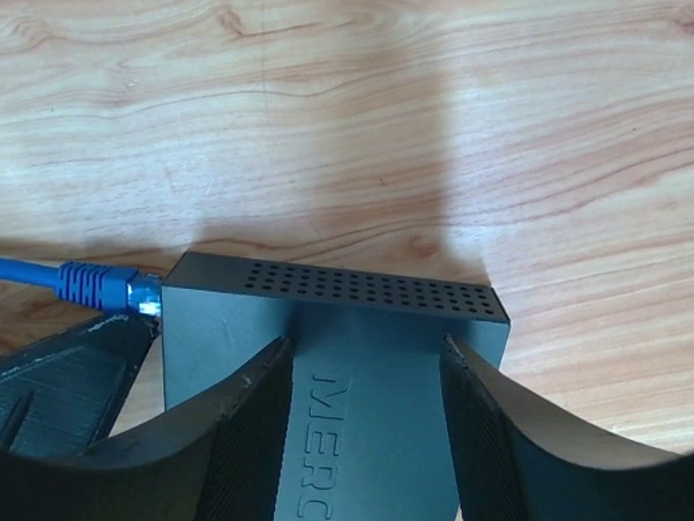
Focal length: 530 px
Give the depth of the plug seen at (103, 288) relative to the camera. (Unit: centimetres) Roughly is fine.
16 centimetres
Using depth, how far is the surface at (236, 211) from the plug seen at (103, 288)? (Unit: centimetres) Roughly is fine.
5 centimetres
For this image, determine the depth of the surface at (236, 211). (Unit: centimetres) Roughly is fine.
16 centimetres
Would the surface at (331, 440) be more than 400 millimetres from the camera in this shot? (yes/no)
no
